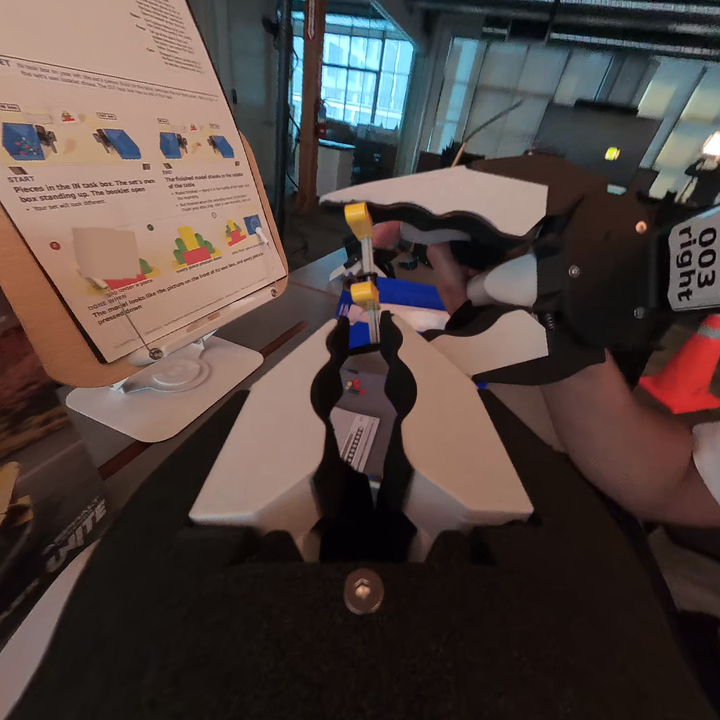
What's the depth to the surface at column 200, row 202 (centimeters)?
39.8
Is the surface at column 483, row 450 less than 3.5 cm out from the lens? Answer yes or no.
No.
Depth to the surface at column 14, row 455, please. Measure in centimeters.
23.2
At what distance from the camera does the surface at column 14, row 526 appear (centimeters)?
24.1
